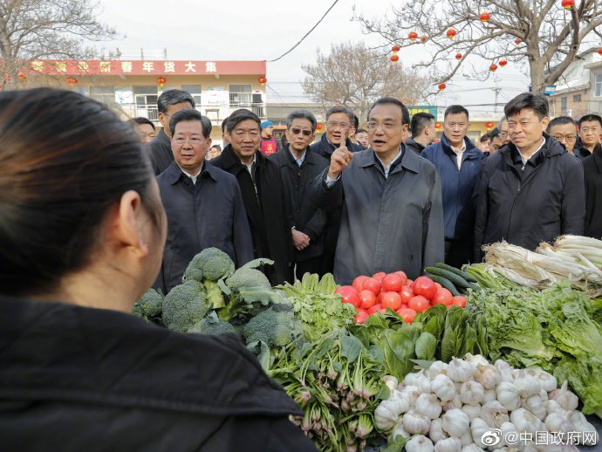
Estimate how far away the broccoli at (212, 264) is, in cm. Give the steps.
Edges: (185, 268), (235, 268)
True span ≈ 23.9 cm
Apparent span = 235 − 185 = 50 px
Focal length ≈ 460 px
Depth = focal length × true span / apparent span = 460 × 23.9 / 50 = 219.9 cm
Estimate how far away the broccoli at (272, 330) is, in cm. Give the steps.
Edges: (243, 328), (295, 327)
True span ≈ 23.6 cm
Apparent span = √((295 − 243)² + (328 − 327)²) = 52 px
Depth = focal length × true span / apparent span = 460 × 23.6 / 52 = 208.8 cm
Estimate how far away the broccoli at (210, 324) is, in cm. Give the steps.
Edges: (188, 329), (238, 333)
True span ≈ 21.9 cm
Apparent span = √((238 − 188)² + (333 − 329)²) = 50 px
Depth = focal length × true span / apparent span = 460 × 21.9 / 50 = 201.5 cm
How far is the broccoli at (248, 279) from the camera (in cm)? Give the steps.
Edges: (225, 282), (267, 278)
True span ≈ 19.9 cm
Apparent span = √((267 − 225)² + (282 − 278)²) = 42 px
Depth = focal length × true span / apparent span = 460 × 19.9 / 42 = 218.0 cm
